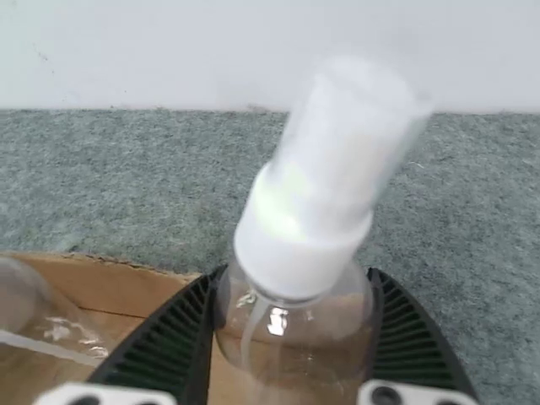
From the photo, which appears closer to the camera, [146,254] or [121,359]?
[121,359]

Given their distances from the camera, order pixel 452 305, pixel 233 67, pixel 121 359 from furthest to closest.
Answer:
pixel 233 67
pixel 452 305
pixel 121 359

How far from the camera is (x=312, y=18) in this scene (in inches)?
8.90

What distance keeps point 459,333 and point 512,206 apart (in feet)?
0.28

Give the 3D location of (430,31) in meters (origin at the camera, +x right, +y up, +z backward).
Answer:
(0.091, 0.102, -0.228)

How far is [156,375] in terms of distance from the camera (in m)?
0.09

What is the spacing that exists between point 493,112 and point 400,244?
0.432ft

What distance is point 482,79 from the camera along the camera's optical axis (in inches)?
9.86

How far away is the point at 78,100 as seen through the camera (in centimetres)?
28.0

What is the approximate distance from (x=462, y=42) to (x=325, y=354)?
8.41 inches

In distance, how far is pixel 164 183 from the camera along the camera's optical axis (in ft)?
0.80

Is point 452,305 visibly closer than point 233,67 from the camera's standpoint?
Yes

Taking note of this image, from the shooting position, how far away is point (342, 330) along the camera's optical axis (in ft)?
0.34

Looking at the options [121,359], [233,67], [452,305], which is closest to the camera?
[121,359]

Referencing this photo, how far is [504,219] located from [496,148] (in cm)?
5.4

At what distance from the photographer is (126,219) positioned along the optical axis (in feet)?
0.75

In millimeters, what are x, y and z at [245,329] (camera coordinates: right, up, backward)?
(-9, -35, -106)

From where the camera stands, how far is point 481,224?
8.26 inches

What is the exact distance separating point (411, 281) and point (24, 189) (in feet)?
0.80

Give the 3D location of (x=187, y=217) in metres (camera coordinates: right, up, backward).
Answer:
(-0.054, -0.009, -0.228)

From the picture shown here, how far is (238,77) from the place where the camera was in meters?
0.26

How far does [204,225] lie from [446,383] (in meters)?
0.17

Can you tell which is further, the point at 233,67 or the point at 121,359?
the point at 233,67
